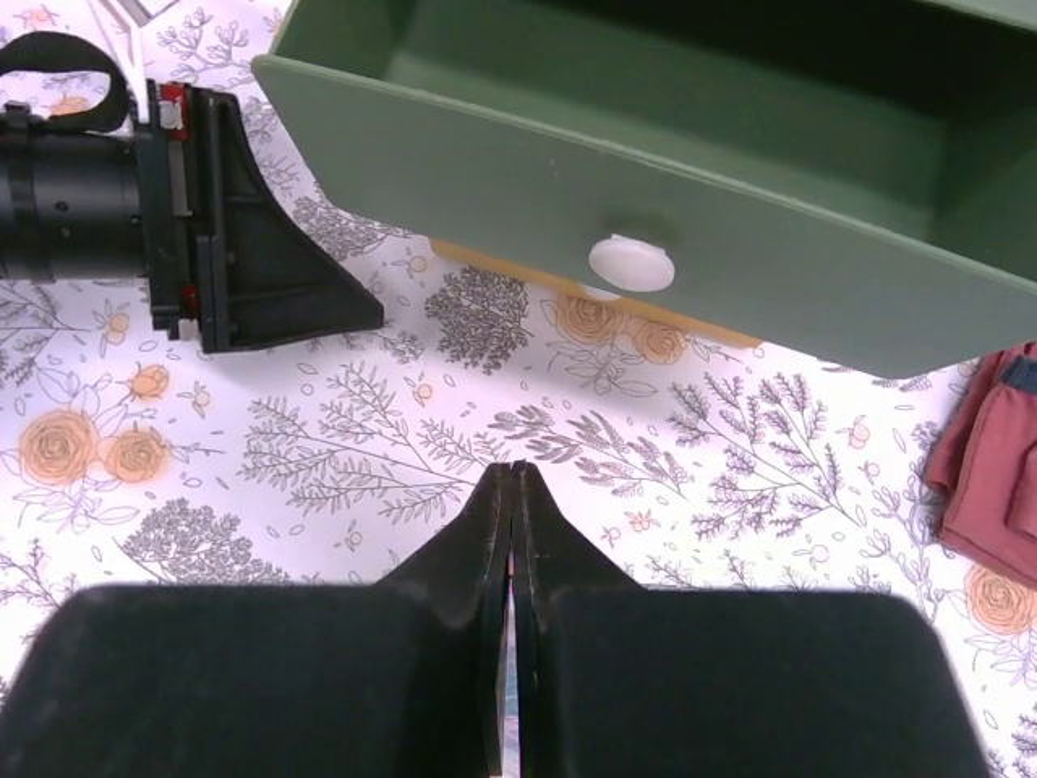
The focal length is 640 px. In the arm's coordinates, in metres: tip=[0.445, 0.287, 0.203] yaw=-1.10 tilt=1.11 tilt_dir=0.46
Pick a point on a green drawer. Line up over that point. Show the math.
Green drawer: at (827, 161)
Where the gripper would land: (508, 517)
Offset right in the image ≈ 0.101 m
Offset up in the image ≈ 0.106 m
Image right, in the arm's axes = (cos(yaw), sin(yaw)) = (cos(-1.10), sin(-1.10)) = (0.454, -0.891)
Image up, in the arm's axes = (-sin(yaw), cos(yaw)) = (0.891, 0.454)
Move = offset right × image right + offset up × image up = 0.101 × (0.454, -0.891) + 0.106 × (0.891, 0.454) = (0.140, -0.042) m
Target = tip + move = (0.445, 0.287) + (0.140, -0.042) = (0.585, 0.245) m
Distance to move = √(0.140² + (-0.042)²) = 0.146 m
Lined up already (within 0.02 m)? 0.146 ≥ 0.02, so no
